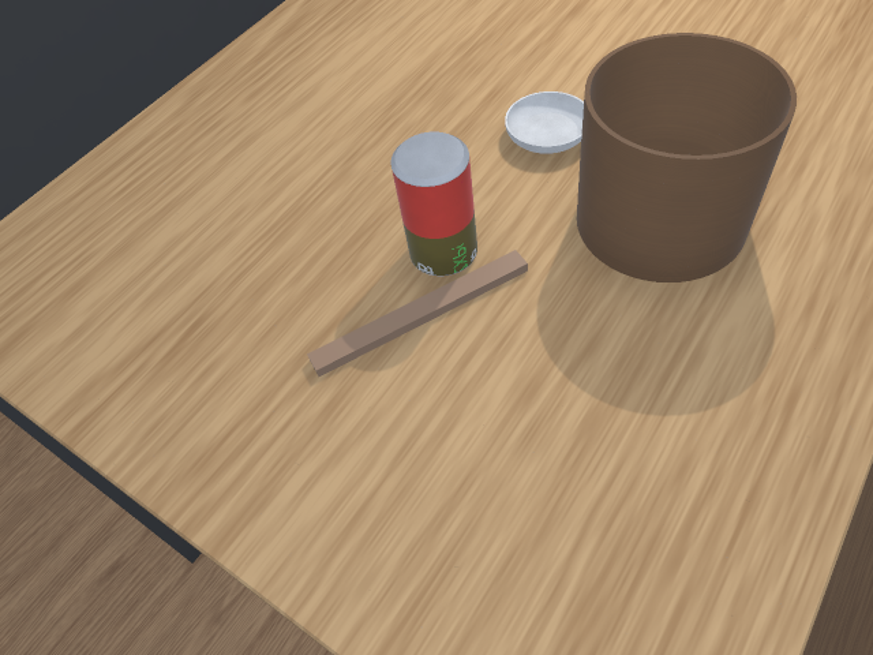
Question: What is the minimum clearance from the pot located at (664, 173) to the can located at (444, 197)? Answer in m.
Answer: 0.098

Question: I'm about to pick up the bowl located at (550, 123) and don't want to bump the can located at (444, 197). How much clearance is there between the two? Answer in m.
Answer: 0.117

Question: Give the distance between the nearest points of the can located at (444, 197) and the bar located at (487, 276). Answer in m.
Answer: 0.011

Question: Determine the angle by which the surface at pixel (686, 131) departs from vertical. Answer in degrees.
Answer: 1

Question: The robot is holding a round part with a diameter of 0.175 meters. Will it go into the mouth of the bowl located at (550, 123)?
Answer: No

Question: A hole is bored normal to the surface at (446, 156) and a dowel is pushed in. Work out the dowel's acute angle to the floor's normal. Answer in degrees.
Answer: 0

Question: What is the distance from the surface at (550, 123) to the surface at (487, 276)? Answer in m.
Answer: 0.228

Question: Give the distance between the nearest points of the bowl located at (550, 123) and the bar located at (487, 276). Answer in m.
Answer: 0.132

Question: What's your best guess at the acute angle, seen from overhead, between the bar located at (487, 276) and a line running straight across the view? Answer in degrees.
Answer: 29

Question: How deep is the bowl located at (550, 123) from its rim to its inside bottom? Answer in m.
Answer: 0.018

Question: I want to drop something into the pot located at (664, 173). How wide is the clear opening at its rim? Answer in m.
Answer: 0.153

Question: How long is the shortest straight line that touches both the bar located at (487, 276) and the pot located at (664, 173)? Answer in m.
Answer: 0.062

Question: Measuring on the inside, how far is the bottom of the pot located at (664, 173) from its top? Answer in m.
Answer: 0.139

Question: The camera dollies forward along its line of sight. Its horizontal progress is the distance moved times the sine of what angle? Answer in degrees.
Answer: 36

